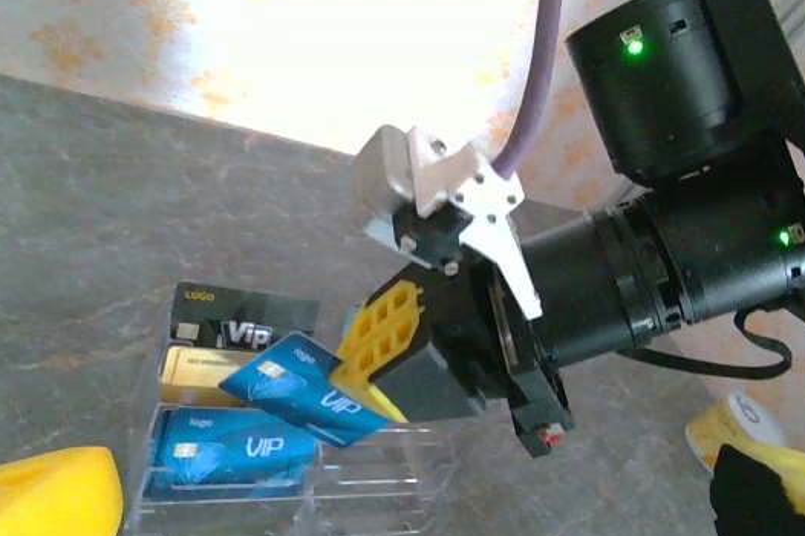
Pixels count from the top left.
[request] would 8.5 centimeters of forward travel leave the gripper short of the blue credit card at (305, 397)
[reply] Yes
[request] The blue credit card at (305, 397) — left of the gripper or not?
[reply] Yes
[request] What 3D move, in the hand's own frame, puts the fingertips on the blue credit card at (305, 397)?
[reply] Left 5.1 centimeters, down 11.6 centimeters, forward 15.9 centimeters
